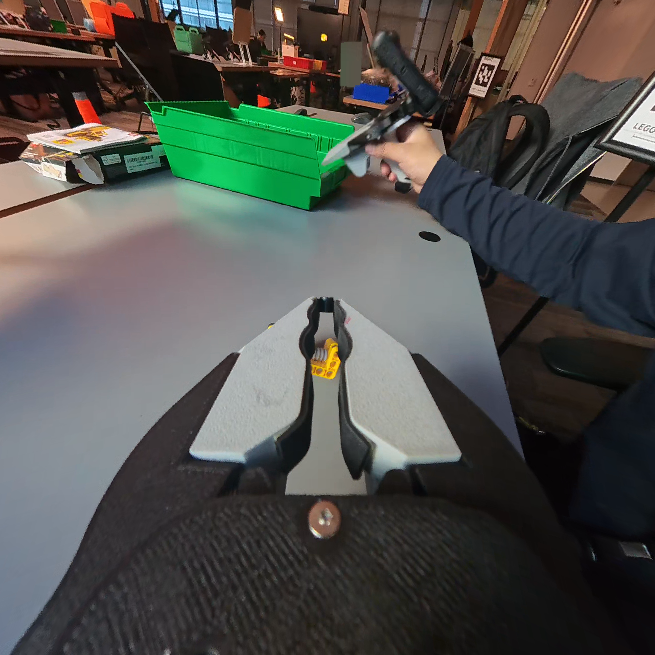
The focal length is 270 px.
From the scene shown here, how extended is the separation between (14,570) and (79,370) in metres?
0.115

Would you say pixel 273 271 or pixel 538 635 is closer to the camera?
pixel 538 635

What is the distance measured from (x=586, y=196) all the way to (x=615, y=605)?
5222 mm

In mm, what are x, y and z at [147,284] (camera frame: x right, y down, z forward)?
(-180, -43, 275)

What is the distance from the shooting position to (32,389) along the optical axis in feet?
0.603

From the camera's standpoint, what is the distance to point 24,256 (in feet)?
0.927

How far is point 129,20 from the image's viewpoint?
3224mm

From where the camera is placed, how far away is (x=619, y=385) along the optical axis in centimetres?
36.6

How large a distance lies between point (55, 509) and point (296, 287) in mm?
237

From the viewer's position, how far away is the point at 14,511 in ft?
0.453

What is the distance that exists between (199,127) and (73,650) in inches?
21.04

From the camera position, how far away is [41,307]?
23.6 cm

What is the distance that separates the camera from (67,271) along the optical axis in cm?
27.4

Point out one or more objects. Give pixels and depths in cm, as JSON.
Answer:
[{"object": "grey worm gear", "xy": [326, 360], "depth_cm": 20.9}, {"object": "grey table", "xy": [142, 283], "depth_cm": 27.5}, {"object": "booklet", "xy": [92, 138], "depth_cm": 43.1}, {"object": "framed sign", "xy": [634, 120], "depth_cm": 64.0}, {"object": "black backpack", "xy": [503, 142], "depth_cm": 89.8}, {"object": "green bin", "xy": [241, 156], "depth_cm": 42.4}]

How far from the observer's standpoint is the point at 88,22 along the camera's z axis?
3471 mm

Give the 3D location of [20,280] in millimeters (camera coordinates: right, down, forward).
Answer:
(-287, -44, 257)

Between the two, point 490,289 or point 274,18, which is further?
point 274,18

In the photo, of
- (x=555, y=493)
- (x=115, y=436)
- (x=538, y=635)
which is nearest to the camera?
(x=538, y=635)
